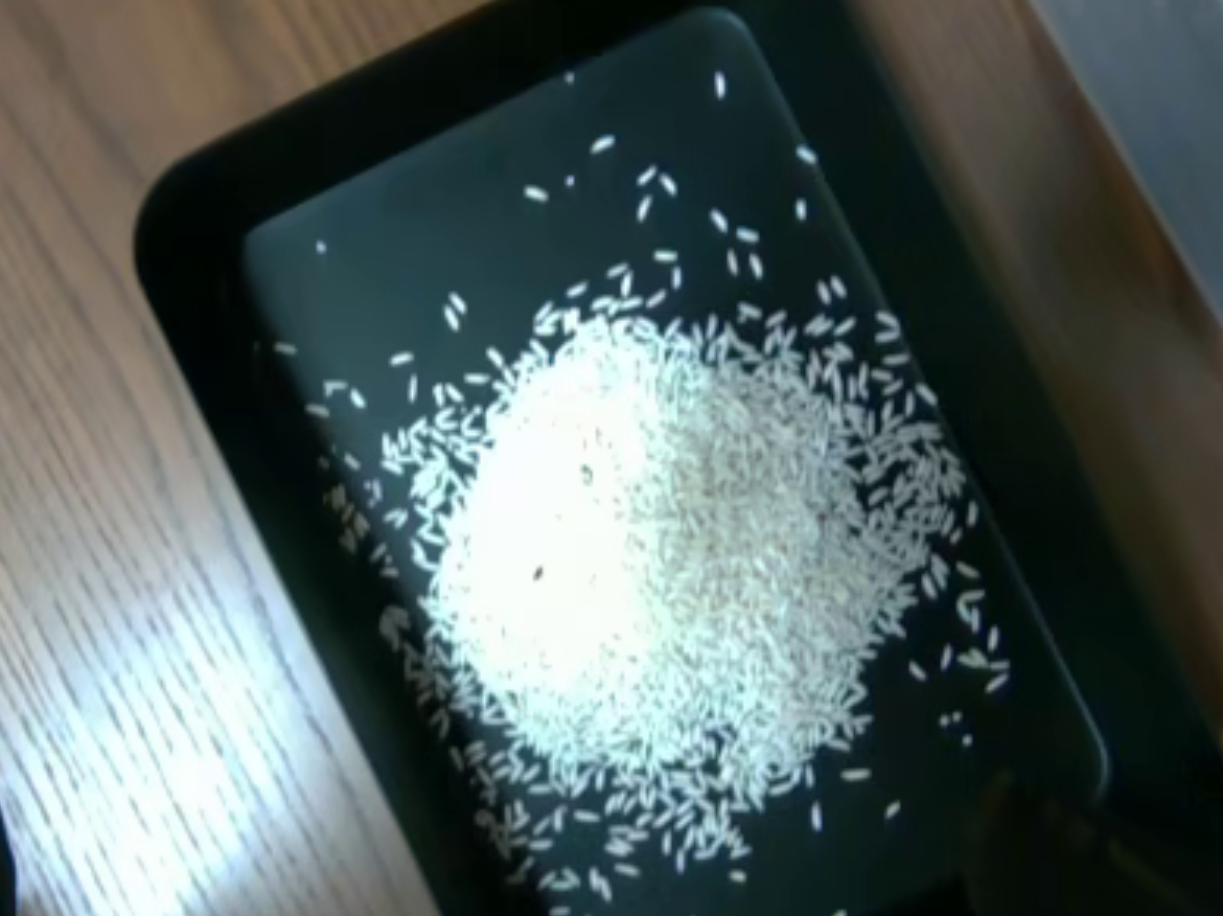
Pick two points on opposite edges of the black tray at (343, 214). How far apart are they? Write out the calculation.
Real span ~ 19.7 cm
Opposite edges: (343, 703), (1028, 368)
Span in the image = sqrt((1028 - 343)**2 + (703 - 368)**2) = 763 px
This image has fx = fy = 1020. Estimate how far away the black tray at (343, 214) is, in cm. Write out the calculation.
Depth = focal length * real span / span in the image = 1020 * 19.7 / 763 = 26.3 cm
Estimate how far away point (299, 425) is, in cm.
28.7
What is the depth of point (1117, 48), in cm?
27.6
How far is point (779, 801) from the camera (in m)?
0.281
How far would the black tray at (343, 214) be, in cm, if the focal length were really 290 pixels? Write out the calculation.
Depth = focal length * real span / span in the image = 290 * 19.7 / 763 = 7.5 cm
